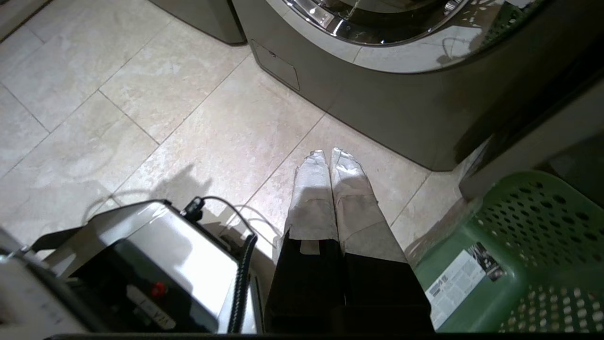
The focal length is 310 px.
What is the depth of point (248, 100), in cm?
95.1
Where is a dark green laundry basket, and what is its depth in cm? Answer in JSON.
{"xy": [535, 225], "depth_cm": 58.1}
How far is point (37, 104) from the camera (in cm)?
105.5
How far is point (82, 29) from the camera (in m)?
1.138
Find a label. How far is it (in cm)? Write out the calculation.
Pixel: (447, 292)
Opposite edges: (437, 278), (462, 300)
Size in the image = √((462 - 437)² + (300 - 278)²) = 33 px
Actual size ≈ 7.5 cm
Distance from the camera = focal length · actual size / size in the image = 310 · 7.5 / 33 = 70.5 cm
